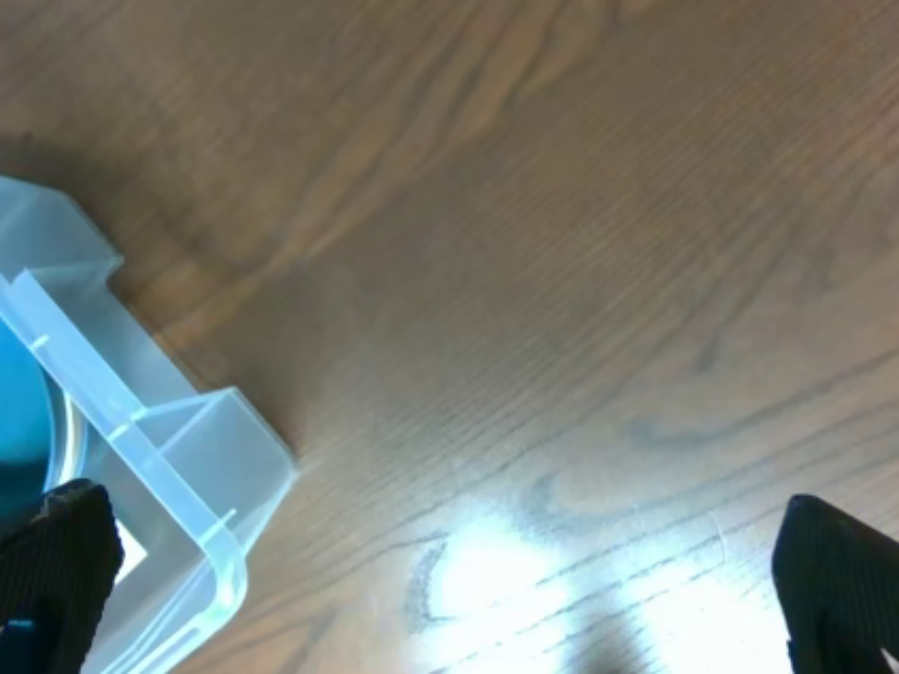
[request] Give the horizontal offset in the image from the fingertips to the container at (183,453). Measure in centimeters. Answer in JSON. Positive means left.
[reply] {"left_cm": 12}
[request] What's the distance from my viewpoint to the container at (183,453)? Measure in centimeters. Answer in JSON.
[reply] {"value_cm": 31}
